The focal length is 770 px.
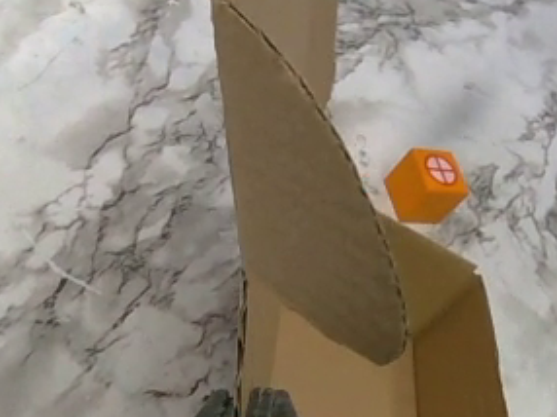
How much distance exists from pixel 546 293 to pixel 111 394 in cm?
26.7

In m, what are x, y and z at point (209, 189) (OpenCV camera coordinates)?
(-0.033, -0.008, 0.369)

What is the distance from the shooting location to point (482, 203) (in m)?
0.458

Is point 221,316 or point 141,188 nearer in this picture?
point 221,316

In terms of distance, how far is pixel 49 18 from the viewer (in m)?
0.388

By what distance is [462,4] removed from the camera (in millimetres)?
586

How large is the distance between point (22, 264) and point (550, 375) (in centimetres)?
27.4

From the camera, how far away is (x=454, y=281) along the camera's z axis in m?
0.343

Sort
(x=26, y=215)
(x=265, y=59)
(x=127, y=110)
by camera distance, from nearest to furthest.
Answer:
(x=265, y=59)
(x=26, y=215)
(x=127, y=110)

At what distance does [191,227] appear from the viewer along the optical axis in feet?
1.151

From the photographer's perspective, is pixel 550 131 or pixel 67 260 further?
pixel 550 131

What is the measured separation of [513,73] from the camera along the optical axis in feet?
1.851

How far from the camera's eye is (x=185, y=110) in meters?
0.393

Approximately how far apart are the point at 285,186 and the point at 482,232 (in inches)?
13.99

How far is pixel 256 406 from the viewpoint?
128 mm

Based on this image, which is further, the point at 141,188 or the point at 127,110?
the point at 127,110

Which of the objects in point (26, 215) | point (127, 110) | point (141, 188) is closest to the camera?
point (26, 215)

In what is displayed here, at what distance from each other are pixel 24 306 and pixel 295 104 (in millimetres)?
222

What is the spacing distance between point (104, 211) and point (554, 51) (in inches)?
16.55

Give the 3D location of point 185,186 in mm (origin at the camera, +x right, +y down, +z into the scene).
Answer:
(-43, -10, 364)

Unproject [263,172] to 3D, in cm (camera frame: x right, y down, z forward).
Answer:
(-0.2, -0.5, 10.8)

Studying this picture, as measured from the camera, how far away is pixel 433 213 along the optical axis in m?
0.416

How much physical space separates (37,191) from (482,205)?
0.258 meters
